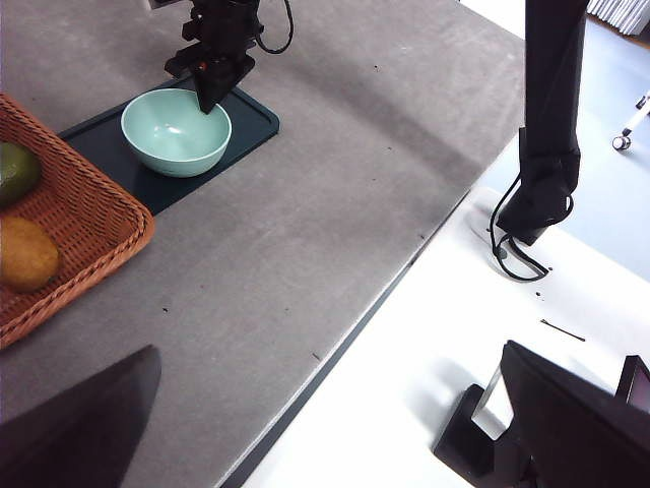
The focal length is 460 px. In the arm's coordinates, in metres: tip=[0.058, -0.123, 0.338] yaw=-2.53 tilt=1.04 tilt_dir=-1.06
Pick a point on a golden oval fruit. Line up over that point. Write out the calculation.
Golden oval fruit: at (25, 254)
Going straight down, the gripper lands: below the picture
Offset right in the picture: about -0.231 m
Offset up in the picture: about 0.191 m
Picture right, in the arm's axes = (cos(yaw), sin(yaw)) = (cos(-2.53), sin(-2.53)) = (-0.819, -0.574)
Picture up, in the arm's axes = (-sin(yaw), cos(yaw)) = (0.574, -0.819)
Move = offset right * picture right + offset up * picture up = -0.231 * (-0.819, -0.574) + 0.191 * (0.574, -0.819) = (0.299, -0.024) m
Goal = tip + move = (0.058, -0.123) + (0.299, -0.024) = (0.357, -0.147) m
Length of the move = sqrt(0.299^2 + (-0.024)^2) = 0.300 m
Lined up before the move (within 0.02 m)? 0.300 >= 0.02, so no
